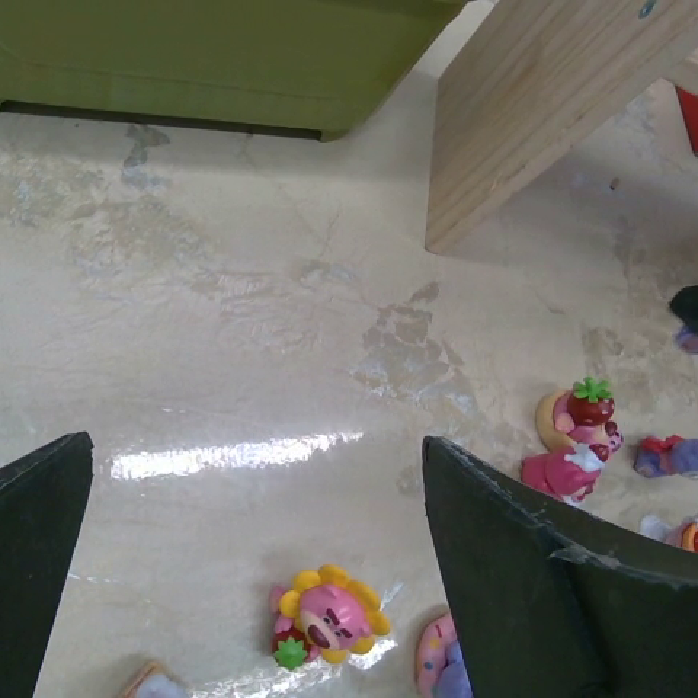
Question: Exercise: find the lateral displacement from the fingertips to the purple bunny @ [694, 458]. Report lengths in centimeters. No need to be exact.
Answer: 32 centimeters to the right

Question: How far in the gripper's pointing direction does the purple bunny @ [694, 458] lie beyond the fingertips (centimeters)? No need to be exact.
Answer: 14 centimeters

